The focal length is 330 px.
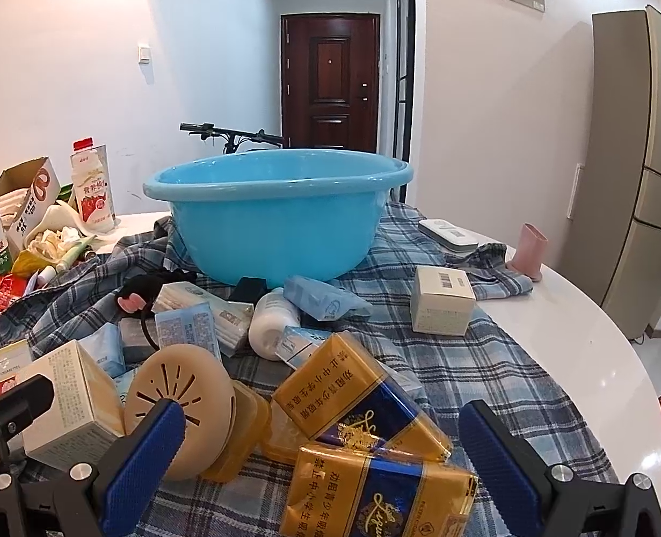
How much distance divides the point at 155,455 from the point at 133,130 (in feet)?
4.881

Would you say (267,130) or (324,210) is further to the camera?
(267,130)

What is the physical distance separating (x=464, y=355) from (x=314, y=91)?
13.132 feet

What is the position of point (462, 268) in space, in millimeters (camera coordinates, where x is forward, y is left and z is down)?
(384, -163, -2)

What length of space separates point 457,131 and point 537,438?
1528mm

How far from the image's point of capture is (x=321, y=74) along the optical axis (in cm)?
347.3

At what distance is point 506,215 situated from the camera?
1.566 metres

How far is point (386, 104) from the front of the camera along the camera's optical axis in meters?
3.180

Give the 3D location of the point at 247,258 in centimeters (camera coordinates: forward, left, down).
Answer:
(29.4, 7.6, -1.0)

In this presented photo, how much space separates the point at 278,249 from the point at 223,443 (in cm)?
18.0

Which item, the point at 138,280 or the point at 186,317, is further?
the point at 138,280

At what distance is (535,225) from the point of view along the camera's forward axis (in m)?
1.567

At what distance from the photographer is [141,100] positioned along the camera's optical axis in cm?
115.3

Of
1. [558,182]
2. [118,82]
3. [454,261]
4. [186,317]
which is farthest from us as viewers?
[558,182]

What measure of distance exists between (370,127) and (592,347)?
3919mm

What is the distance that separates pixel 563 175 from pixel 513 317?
1634mm

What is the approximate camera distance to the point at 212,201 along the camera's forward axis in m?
0.253

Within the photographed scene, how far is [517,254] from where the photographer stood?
398mm

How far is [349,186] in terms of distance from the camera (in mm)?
251

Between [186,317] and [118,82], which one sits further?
[118,82]

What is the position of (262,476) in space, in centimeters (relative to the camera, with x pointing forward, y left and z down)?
(16.1, 4.0, 12.0)

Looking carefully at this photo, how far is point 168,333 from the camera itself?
0.198 metres

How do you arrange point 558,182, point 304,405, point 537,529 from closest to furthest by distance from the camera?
point 537,529
point 304,405
point 558,182
